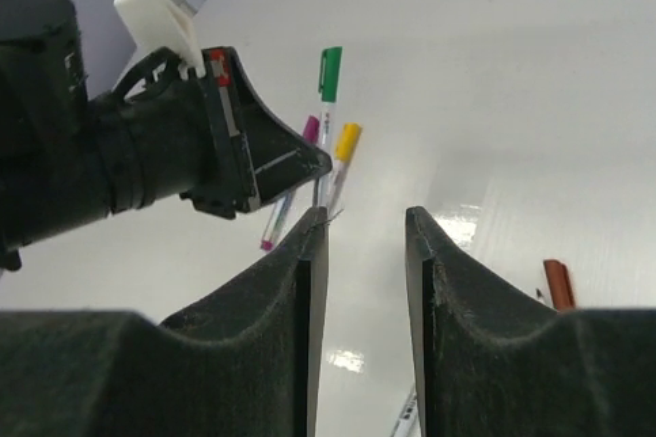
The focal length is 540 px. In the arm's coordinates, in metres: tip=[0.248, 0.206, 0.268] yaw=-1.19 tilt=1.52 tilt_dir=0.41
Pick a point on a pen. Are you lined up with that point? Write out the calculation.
Pen: at (275, 225)
Going straight down, the gripper lands at: (548, 393)
Error right in the picture ≈ -0.216 m
Error up in the picture ≈ 0.164 m
Picture right, in the arm's axes = (cos(yaw), sin(yaw)) = (cos(-1.19), sin(-1.19)) = (0.372, -0.928)
Picture up, in the arm's axes = (-sin(yaw), cos(yaw)) = (0.928, 0.372)
Move = error right × picture right + error up × picture up = -0.216 × (0.372, -0.928) + 0.164 × (0.928, 0.372) = (0.072, 0.261) m
Goal = tip + move = (0.248, 0.206) + (0.072, 0.261) = (0.320, 0.467) m
Length of the move = √(0.072² + 0.261²) = 0.271 m
Lined up (within 0.02 m)? 0.271 ≥ 0.02, so no
